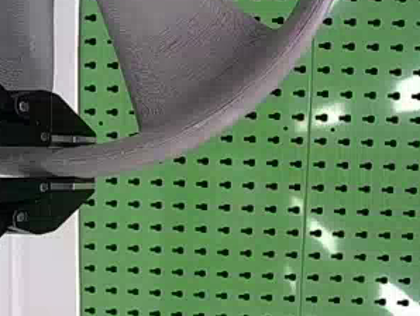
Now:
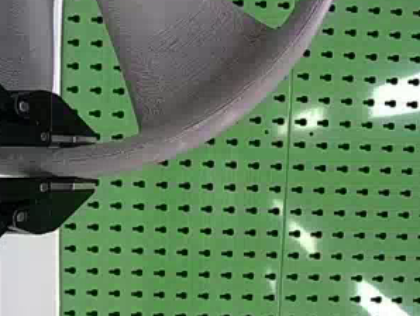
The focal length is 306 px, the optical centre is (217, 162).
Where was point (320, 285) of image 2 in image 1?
[343, 287]
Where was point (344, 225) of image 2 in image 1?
[368, 224]
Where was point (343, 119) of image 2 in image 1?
[366, 113]
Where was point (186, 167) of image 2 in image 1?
[203, 165]
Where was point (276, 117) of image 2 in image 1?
[296, 113]
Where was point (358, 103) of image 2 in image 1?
[383, 97]
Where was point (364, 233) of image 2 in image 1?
[389, 233]
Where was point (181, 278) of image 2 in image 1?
[198, 277]
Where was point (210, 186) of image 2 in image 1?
[228, 185]
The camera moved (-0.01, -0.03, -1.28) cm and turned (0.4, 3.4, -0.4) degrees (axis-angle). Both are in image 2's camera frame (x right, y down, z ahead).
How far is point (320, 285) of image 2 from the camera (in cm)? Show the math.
In image 1: (343, 287)
Lens distortion: small
Corrected for the turn = (343, 287) rotated by (-0.4, -3.4, 0.4) degrees = (322, 287)
Parallax in x = 322 - 320 = 2 px, too small to triangulate
Estimated depth ~ 69.2 cm
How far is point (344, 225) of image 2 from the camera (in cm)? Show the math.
In image 1: (368, 224)
Lens distortion: small
Corrected for the turn = (368, 224) rotated by (-0.4, -3.4, 0.4) degrees = (346, 226)
Parallax in x = 346 - 344 = 2 px, too small to triangulate
Estimated depth ~ 68.6 cm
